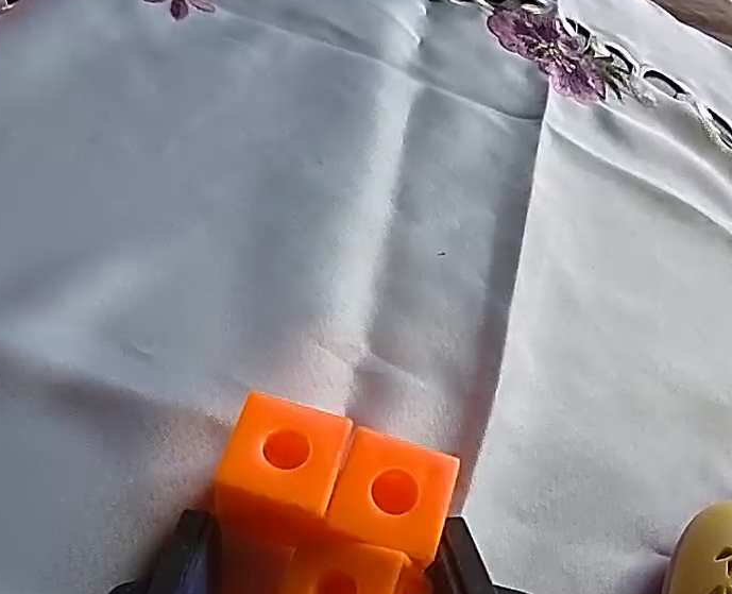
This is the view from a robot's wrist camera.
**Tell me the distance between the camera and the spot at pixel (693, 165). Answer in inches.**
9.8 in

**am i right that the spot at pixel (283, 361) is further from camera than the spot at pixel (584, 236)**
nope

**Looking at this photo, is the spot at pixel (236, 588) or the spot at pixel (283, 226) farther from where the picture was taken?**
the spot at pixel (283, 226)

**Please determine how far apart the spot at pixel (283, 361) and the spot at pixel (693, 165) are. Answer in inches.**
7.9 in

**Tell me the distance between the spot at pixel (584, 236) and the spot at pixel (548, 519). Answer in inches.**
3.7 in

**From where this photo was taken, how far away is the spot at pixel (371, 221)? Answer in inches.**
6.9 in

